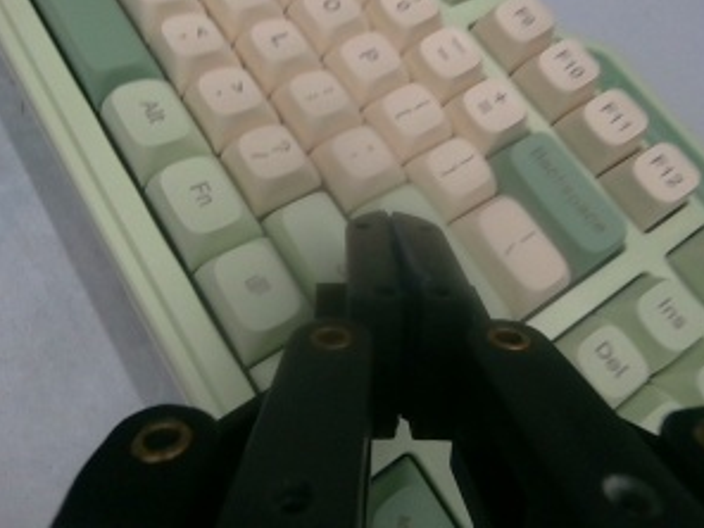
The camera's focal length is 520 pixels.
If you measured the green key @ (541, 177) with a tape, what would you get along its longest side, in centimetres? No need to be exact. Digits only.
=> 3
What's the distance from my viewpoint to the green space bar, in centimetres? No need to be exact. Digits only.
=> 12
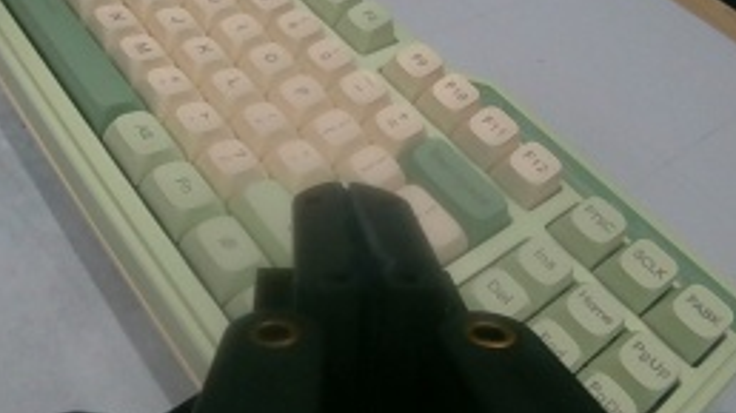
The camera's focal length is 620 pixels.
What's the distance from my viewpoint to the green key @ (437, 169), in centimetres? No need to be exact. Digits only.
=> 20
